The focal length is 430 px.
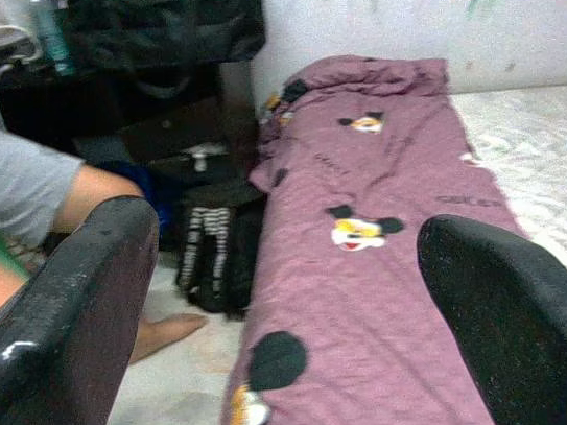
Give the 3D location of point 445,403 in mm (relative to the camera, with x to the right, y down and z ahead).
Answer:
(174, 206, 469)

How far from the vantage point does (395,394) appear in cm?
47.8

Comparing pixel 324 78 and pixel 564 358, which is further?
pixel 324 78

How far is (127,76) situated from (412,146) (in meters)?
0.696

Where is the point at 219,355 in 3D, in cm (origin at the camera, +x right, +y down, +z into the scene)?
(-16.5, 36.7, 109.5)

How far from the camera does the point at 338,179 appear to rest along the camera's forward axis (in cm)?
91.1

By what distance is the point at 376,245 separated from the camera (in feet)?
2.383

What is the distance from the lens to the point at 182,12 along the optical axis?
90.9 centimetres

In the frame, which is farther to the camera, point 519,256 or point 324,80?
point 324,80

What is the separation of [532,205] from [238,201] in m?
0.664

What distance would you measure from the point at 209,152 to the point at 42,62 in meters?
0.515

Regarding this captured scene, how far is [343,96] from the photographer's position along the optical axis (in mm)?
1274

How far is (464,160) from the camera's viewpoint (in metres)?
0.916

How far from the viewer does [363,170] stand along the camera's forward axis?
0.925 metres

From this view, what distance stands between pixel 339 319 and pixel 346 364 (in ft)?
0.255

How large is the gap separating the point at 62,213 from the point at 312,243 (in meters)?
0.494

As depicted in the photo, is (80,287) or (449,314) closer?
(80,287)

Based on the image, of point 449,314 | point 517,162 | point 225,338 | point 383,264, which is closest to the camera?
point 449,314

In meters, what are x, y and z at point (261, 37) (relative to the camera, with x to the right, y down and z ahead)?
(-0.054, -0.426, 1.016)

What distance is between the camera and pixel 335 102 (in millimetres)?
1255

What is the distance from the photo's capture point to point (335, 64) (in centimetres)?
129.0

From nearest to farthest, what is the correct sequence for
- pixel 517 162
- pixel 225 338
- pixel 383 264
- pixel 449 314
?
pixel 449 314
pixel 383 264
pixel 517 162
pixel 225 338

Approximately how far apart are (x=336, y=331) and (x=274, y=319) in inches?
3.77
